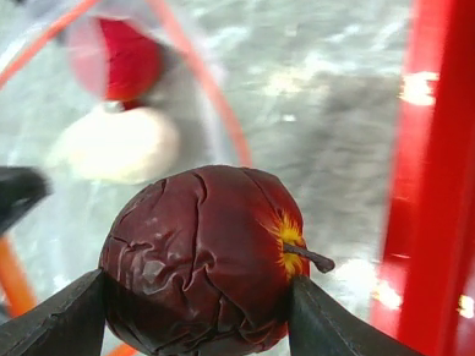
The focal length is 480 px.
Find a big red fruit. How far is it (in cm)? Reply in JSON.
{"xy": [201, 257], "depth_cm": 12.4}
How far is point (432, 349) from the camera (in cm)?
26.3
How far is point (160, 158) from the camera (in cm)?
36.8
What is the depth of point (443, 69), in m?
0.20
